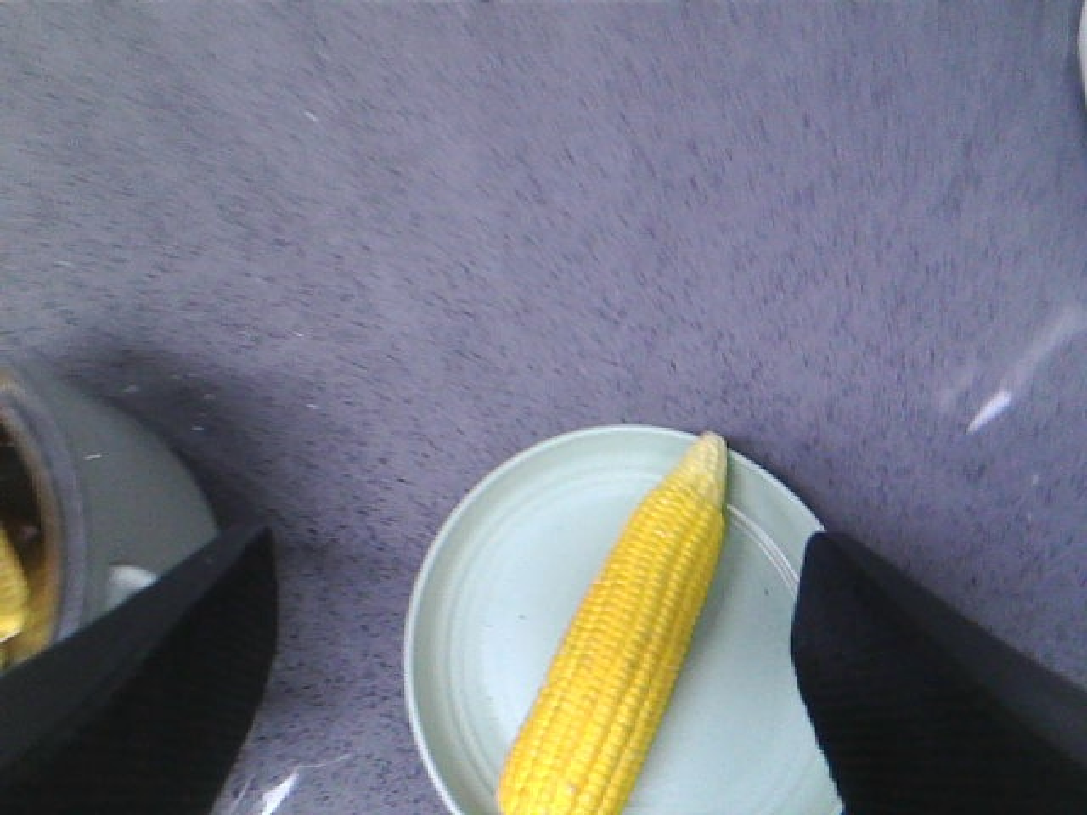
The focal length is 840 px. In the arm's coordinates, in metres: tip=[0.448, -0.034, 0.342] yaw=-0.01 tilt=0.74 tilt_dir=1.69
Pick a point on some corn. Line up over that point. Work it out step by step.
Corn: at (583, 742)
Spot straight below the gripper: (597, 662)
Error right in the picture ≈ -0.006 m
Error up in the picture ≈ -0.029 m
Picture right, in the arm's axes = (cos(yaw), sin(yaw)) = (cos(-0.01), sin(-0.01)) = (1.000, -0.010)
Picture up, in the arm's axes = (-sin(yaw), cos(yaw)) = (0.010, 1.000)
Move = error right * picture right + error up * picture up = -0.006 * (1.000, -0.010) + (-0.029) * (0.010, 1.000) = (-0.006, -0.029) m
Target = tip + move = (0.448, -0.034) + (-0.006, -0.029) = (0.442, -0.063) m
Length of the move = sqrt((-0.006)^2 + (-0.029)^2) = 0.030 m
Lined up before moving (within 0.02 m)? 0.030 >= 0.02, so no
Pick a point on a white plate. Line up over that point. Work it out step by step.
White plate: at (515, 559)
Spot straight below the gripper: (597, 662)
Error right in the picture ≈ -0.039 m
Error up in the picture ≈ 0.048 m
Picture right, in the arm's axes = (cos(yaw), sin(yaw)) = (cos(-0.01), sin(-0.01)) = (1.000, -0.010)
Picture up, in the arm's axes = (-sin(yaw), cos(yaw)) = (0.010, 1.000)
Move = error right * picture right + error up * picture up = -0.039 * (1.000, -0.010) + 0.048 * (0.010, 1.000) = (-0.039, 0.048) m
Target = tip + move = (0.448, -0.034) + (-0.039, 0.048) = (0.409, 0.014) m
Length of the move = sqrt((-0.039)^2 + 0.048^2) = 0.062 m
Lined up before moving (within 0.02 m)? 0.062 >= 0.02, so no
